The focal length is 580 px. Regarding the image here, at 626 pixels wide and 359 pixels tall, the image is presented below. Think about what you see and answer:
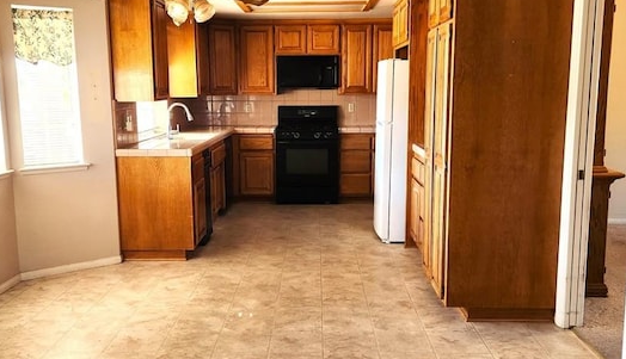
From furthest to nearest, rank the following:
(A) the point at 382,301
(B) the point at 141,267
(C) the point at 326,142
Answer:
1. (C) the point at 326,142
2. (B) the point at 141,267
3. (A) the point at 382,301

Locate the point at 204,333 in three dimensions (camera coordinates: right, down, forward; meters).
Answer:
(-0.62, 0.88, 3.32)

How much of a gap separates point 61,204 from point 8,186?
15.5 inches

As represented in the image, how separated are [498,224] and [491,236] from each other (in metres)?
0.08

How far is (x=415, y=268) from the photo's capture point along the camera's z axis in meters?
4.54

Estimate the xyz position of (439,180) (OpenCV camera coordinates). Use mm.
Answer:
(778, 8, 3626)

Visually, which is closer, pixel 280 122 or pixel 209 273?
pixel 209 273

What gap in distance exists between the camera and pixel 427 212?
3967 mm

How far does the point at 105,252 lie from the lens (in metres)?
4.66

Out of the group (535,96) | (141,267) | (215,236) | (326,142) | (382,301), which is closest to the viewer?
(535,96)

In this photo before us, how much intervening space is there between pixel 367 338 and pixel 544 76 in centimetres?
174

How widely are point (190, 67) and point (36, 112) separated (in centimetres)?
197

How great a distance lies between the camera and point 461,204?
3360 millimetres

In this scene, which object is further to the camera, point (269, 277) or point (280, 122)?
point (280, 122)

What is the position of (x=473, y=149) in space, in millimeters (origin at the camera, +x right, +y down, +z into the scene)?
(902, -167, 3303)

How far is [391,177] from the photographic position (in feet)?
17.1

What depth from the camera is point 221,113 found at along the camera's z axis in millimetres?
7426

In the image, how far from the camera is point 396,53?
5.83 meters

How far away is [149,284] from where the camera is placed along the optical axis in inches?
165

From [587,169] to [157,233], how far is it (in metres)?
3.18

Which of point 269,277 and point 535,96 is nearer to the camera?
point 535,96

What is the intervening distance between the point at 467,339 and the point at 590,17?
72.3 inches

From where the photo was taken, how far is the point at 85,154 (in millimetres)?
4479
